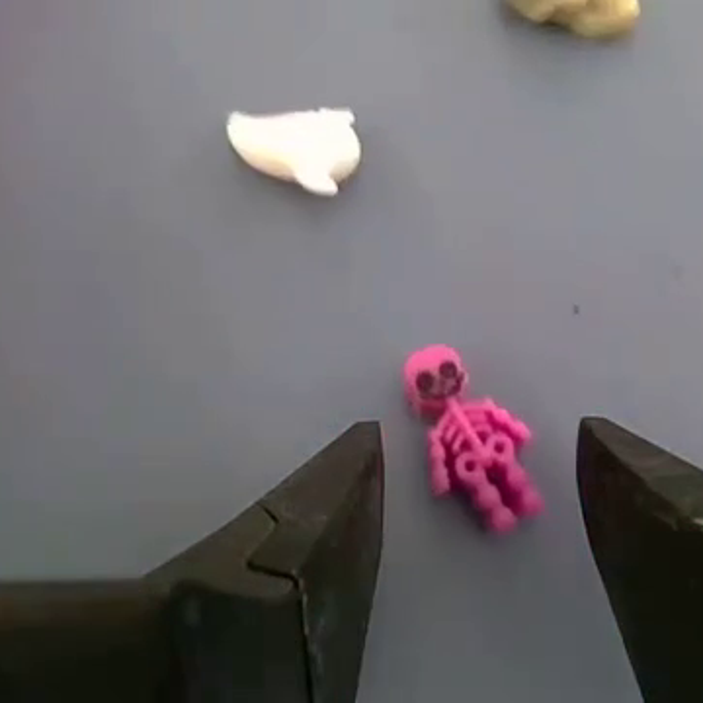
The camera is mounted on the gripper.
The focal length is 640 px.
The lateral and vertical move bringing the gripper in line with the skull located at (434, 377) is 0.7cm to the left and 1.0cm up.
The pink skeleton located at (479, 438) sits 0.8cm from the gripper's fingertips.
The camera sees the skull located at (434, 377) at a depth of 11.8cm.
